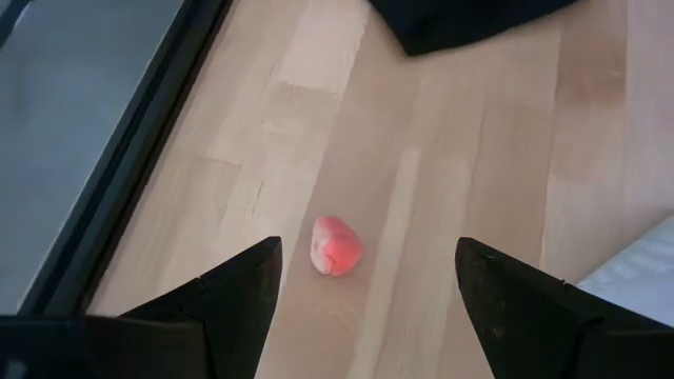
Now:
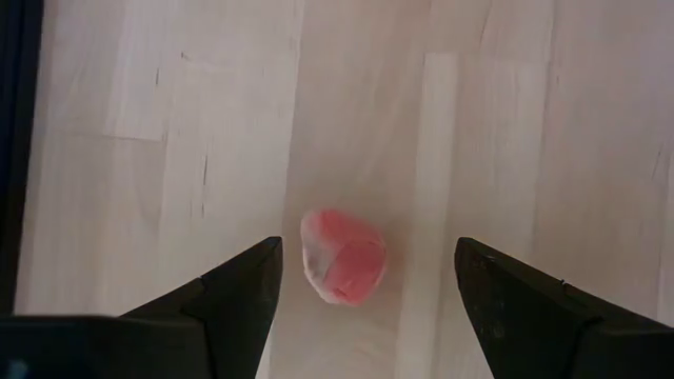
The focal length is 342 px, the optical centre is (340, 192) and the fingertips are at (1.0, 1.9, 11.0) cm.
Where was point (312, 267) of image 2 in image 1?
[316, 248]
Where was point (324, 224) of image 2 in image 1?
[329, 222]
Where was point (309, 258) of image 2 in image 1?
[315, 243]
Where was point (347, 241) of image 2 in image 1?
[341, 233]
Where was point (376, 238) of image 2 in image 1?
[359, 238]
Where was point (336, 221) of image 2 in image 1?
[336, 222]
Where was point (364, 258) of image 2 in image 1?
[349, 244]
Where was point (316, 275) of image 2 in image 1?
[317, 252]
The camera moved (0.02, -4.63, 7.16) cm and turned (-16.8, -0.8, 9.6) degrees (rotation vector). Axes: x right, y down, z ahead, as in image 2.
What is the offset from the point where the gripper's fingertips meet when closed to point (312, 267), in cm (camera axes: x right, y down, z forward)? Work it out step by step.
Same point in image 1: (316, 248)
Lens distortion: small
Without the rotation = (316, 248) rotated by (16.8, 0.8, -9.6) degrees = (322, 150)
Disparity in y = 150 − 267 = -117 px
Pixels from centre = 150 − 192 = -42 px
Depth = (focal length × move down − pixels from centre × move ahead) / disparity = (342 × (-4.63) − (-42) × 7.16) / (-117) = (-1583.46 − (-300.72)) / (-117) = -1282.74 / (-117) = 11.0 cm
Right of the camera = (x − centre x) × depth / focal length = (312 − 340) × 11.0 / 342 = -0.9 cm
Down from the camera = (y − centre y) × depth / focal length = (267 − 192) × 11.0 / 342 = 2.4 cm
Offset = (right, down, depth) − fingertips = (-0.9, 2.4, 11.0) − (1.0, 1.9, 11.0) = (-1.9, 0.5, 0.0) cm
Between the fingers? yes
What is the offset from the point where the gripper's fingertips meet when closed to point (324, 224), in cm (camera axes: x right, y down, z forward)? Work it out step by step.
Same point in image 1: (329, 222)
Lens distortion: small
Without the rotation = (329, 222) rotated by (16.8, 0.8, -9.6) degrees = (330, 122)
Disparity in y = 122 − 224 = -102 px
Pixels from centre = 122 − 192 = -70 px
Depth = (focal length × move down − pixels from centre × move ahead) / disparity = (342 × (-4.63) − (-70) × 7.16) / (-102) = (-1583.46 − (-501.2)) / (-102) = -1082.26 / (-102) = 10.6 cm
Right of the camera = (x − centre x) × depth / focal length = (324 − 340) × 10.6 / 342 = -0.5 cm
Down from the camera = (y − centre y) × depth / focal length = (224 − 192) × 10.6 / 342 = 1.0 cm
Offset = (right, down, depth) − fingertips = (-0.5, 1.0, 10.6) − (1.0, 1.9, 11.0) = (-1.5, -0.9, -0.4) cm
Between the fingers? yes
